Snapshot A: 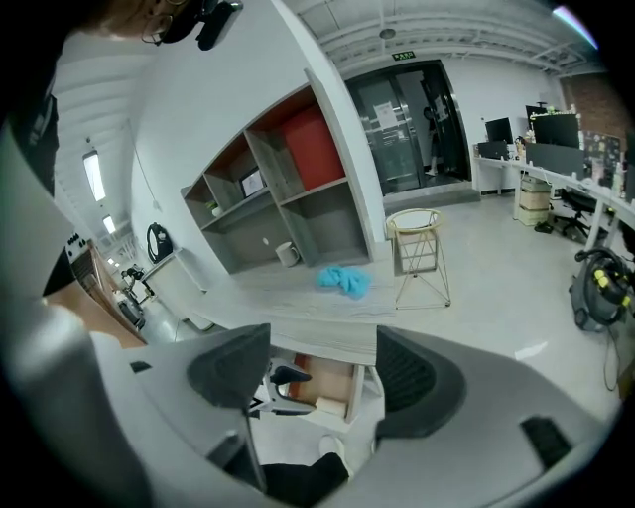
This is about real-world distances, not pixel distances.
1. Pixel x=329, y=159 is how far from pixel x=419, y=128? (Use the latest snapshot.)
approx. 135.6in
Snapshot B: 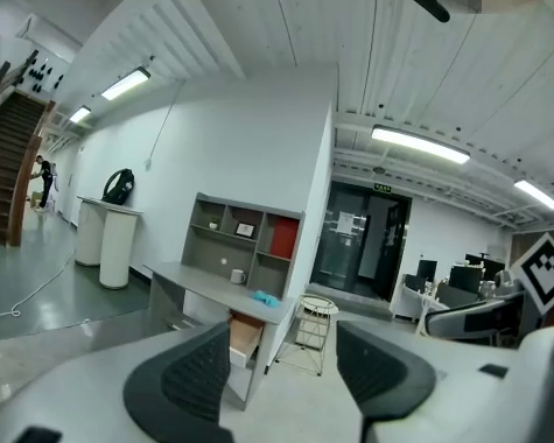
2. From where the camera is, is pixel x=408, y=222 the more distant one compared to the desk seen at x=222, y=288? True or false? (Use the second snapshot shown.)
true
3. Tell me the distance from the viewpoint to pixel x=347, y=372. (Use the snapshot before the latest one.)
approx. 13.8in
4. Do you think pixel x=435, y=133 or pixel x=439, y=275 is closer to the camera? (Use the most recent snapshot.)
pixel x=435, y=133
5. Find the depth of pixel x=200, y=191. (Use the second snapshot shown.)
approx. 61.4in
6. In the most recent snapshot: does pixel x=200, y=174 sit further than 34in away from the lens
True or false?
true
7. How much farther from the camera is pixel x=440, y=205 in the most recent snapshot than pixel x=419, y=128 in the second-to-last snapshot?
36.9in
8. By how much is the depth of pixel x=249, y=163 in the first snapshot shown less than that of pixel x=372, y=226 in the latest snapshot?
129.2in
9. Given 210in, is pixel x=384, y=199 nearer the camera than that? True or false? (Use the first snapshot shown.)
true
